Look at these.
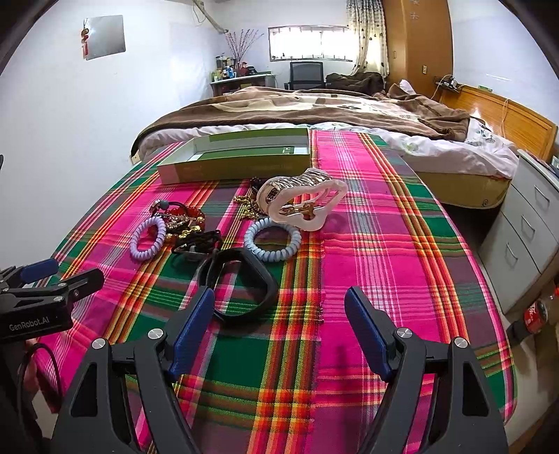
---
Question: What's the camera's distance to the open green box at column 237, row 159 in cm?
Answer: 28.0 cm

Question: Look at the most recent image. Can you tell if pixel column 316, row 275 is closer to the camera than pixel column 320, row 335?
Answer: nope

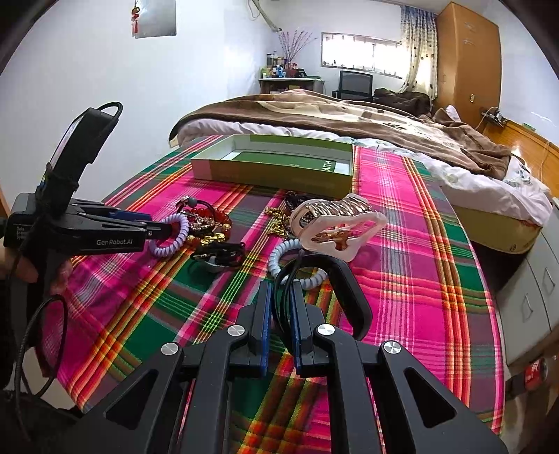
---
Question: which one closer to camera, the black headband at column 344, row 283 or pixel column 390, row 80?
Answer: the black headband at column 344, row 283

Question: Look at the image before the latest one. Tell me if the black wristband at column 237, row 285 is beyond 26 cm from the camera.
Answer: nope

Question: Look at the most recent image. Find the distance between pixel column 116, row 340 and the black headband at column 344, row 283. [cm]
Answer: 17.9 cm

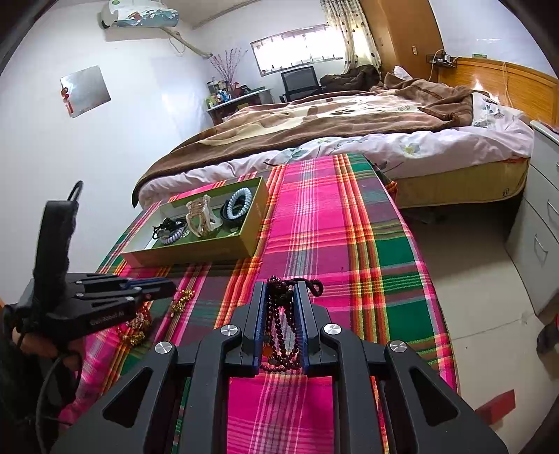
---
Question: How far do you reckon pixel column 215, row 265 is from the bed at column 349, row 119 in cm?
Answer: 87.4 cm

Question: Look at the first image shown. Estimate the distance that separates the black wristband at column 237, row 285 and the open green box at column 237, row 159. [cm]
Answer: 18.5 cm

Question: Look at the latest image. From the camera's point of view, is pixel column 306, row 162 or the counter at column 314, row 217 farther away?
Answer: pixel column 306, row 162

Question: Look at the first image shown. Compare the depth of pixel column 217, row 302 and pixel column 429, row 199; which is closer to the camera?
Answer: pixel column 217, row 302

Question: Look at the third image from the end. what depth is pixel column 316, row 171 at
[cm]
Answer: 20.9 cm

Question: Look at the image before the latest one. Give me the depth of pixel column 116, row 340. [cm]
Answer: 12.2 cm

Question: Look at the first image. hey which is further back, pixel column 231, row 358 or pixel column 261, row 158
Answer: pixel column 261, row 158

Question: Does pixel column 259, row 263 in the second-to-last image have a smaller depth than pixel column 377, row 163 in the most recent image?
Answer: yep

